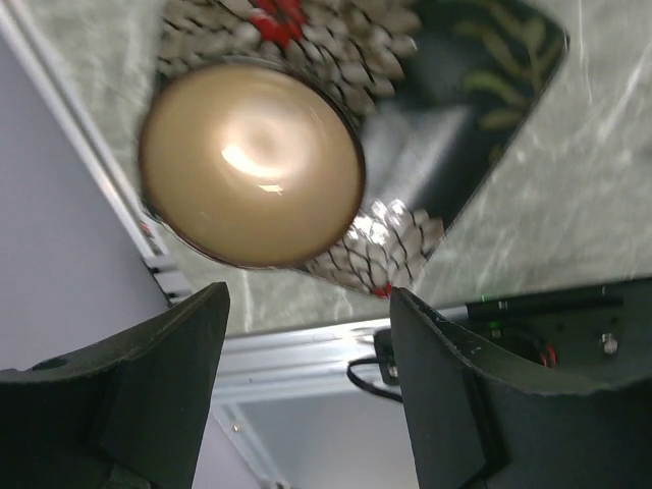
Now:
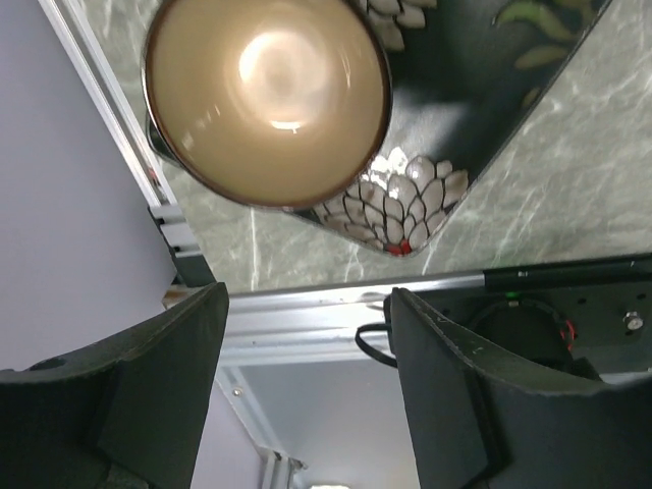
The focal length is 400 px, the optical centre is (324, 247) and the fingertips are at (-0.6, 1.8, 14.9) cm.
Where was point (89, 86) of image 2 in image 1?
[81, 152]
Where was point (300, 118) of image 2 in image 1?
[283, 181]
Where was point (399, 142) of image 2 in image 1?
[378, 194]
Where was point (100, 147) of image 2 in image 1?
[93, 204]
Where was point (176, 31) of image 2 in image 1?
[170, 111]
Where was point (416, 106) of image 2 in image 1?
[390, 162]
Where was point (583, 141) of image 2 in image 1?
[547, 184]
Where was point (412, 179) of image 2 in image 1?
[392, 227]
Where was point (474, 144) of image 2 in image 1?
[446, 194]
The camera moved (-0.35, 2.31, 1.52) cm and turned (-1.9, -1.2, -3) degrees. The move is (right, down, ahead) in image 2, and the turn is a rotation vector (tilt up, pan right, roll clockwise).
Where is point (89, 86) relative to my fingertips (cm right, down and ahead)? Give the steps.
Same point in image 1: (81, 152)
Lens distortion: small
Without the rotation = (81, 152) rotated by (1.9, 1.2, 3) degrees = (96, 127)
Disparity in y = 127 - 86 = 41 px
Pixels from centre = 127 - 247 = -120 px
Depth = (focal length * move down - pixels from centre * move ahead) / disparity = (400 * 2.31 - (-120) * 1.52) / 41 = (924 - (-182.4)) / 41 = 1106.4 / 41 = 27.0 cm
Right of the camera ≈ -16.1 cm
Down from the camera ≈ -11.1 cm
Offset = (right, down, depth) - fingertips = (-16.1, -11.1, 27.0) - (-0.6, 1.8, 14.9) = (-15.5, -12.9, 12.1) cm
Is that point where the fingertips would close? no
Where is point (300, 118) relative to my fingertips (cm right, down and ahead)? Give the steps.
Same point in image 1: (283, 181)
Lens distortion: small
Without the rotation = (283, 181) rotated by (1.9, 1.2, 3) degrees = (295, 166)
Disparity in y = 166 - 118 = 48 px
Pixels from centre = 166 - 247 = -81 px
Depth = (focal length * move down - pixels from centre * move ahead) / disparity = (400 * 2.31 - (-81) * 1.52) / 48 = (924 - (-123.12)) / 48 = 1047.12 / 48 = 21.8 cm
Right of the camera = (x - centre x) * depth / focal length = (300 - 324) * 21.8 / 400 = -1.3 cm
Down from the camera = (y - centre y) * depth / focal length = (118 - 247) * 21.8 / 400 = -7.0 cm
Offset = (right, down, depth) - fingertips = (-1.3, -7.0, 21.8) - (-0.6, 1.8, 14.9) = (-0.7, -8.8, 6.9) cm
Is that point where the fingertips would close? no
